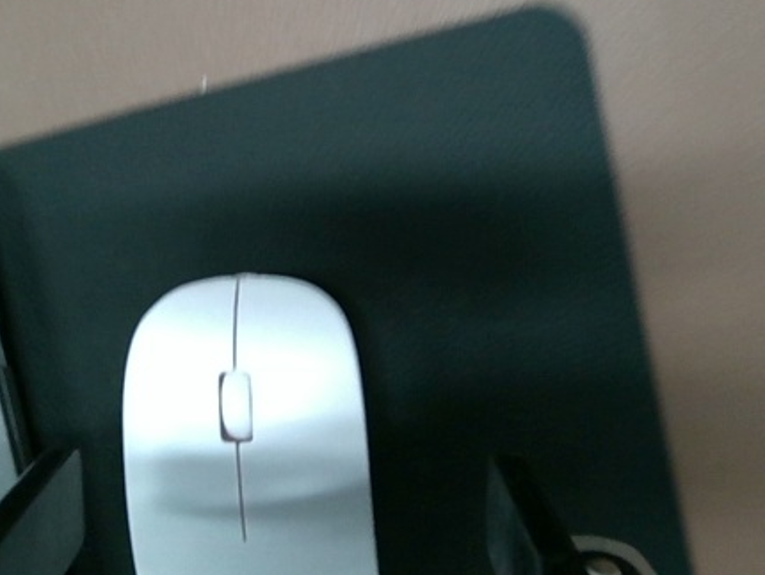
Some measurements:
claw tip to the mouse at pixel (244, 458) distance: 15 mm.
